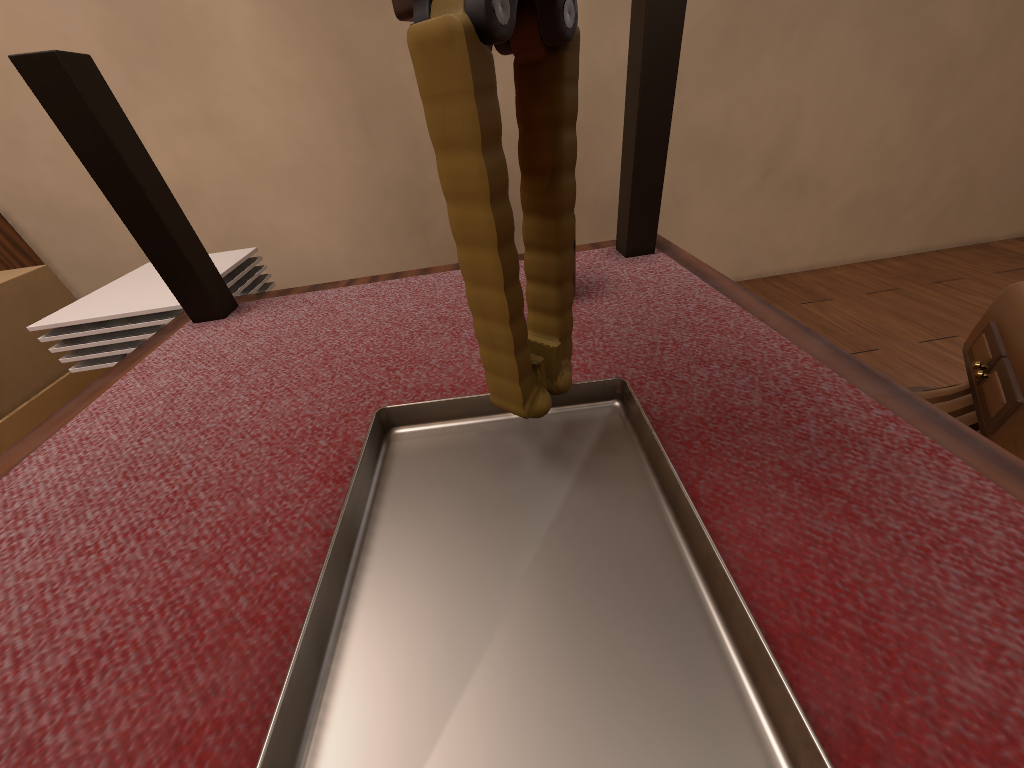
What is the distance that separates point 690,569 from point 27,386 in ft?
5.30

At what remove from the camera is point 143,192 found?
482mm

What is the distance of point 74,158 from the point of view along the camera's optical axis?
146.6 centimetres

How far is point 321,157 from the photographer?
157.1cm

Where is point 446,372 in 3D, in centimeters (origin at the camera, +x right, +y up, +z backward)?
(-7.2, 1.3, -41.1)

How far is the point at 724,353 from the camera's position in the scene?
387mm

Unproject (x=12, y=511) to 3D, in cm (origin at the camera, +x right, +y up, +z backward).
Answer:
(-41.8, -10.7, -31.4)

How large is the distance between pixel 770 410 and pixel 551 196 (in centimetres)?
26.0

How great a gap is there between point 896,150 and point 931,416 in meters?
2.53

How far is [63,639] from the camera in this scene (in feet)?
0.74

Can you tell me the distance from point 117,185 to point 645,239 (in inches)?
28.60

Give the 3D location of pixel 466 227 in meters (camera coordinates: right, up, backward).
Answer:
(-0.021, 0.073, -0.175)

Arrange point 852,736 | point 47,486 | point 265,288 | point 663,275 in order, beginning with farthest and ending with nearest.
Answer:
point 265,288, point 663,275, point 47,486, point 852,736

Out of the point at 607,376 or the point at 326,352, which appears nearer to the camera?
the point at 607,376

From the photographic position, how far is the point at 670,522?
24.3 cm

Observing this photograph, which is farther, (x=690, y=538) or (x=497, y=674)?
(x=690, y=538)

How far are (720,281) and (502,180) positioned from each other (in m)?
0.47

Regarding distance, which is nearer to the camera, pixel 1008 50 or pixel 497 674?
pixel 497 674

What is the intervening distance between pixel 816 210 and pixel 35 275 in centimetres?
318.0

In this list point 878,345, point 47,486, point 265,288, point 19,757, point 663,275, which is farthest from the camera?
point 878,345

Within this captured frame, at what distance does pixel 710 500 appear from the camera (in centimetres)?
25.6

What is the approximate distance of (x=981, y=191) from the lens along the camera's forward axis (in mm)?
2064

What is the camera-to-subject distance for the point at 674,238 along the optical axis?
6.516 ft
